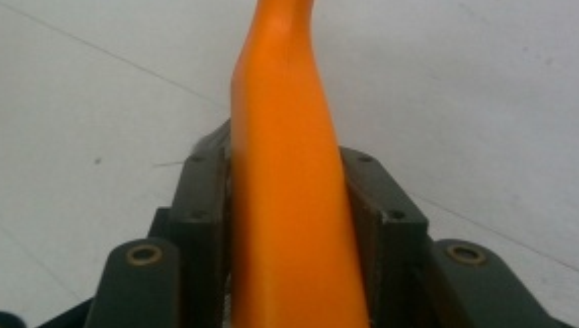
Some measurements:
the handle located at (294,211) → the spot at pixel (167,3) length - 6.8 inches
nearest to cam (the spot at pixel (331,185)|the spot at pixel (351,3)) - The spot at pixel (331,185)
the handle located at (294,211) observed depth - 3.3 inches
depth of the spot at pixel (276,254) - 3.1 inches
true distance the spot at pixel (331,185) to the spot at pixel (266,39) - 2.1 inches
sensor-to-spot at pixel (302,312) distance - 2.9 inches
camera-to-spot at pixel (341,45) distance - 7.4 inches
farther from viewpoint the spot at pixel (167,3) vs the spot at pixel (266,39) - The spot at pixel (167,3)
